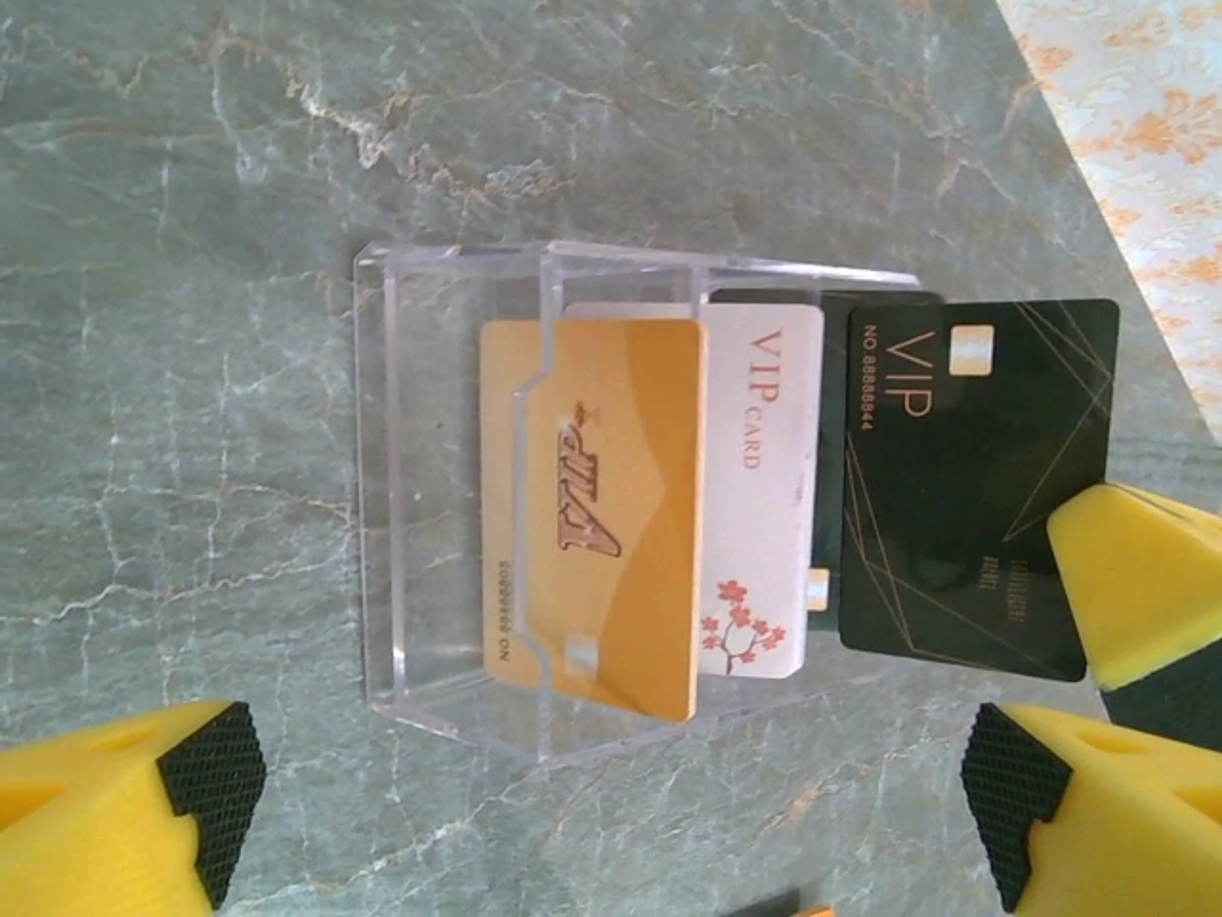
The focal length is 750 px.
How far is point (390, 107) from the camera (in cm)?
16.0
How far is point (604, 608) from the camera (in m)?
0.166
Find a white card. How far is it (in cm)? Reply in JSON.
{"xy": [766, 348], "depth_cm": 16.6}
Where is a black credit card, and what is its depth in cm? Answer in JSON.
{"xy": [978, 415], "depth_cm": 16.8}
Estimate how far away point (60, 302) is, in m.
0.128
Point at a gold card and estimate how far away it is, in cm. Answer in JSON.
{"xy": [613, 453], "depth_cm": 15.9}
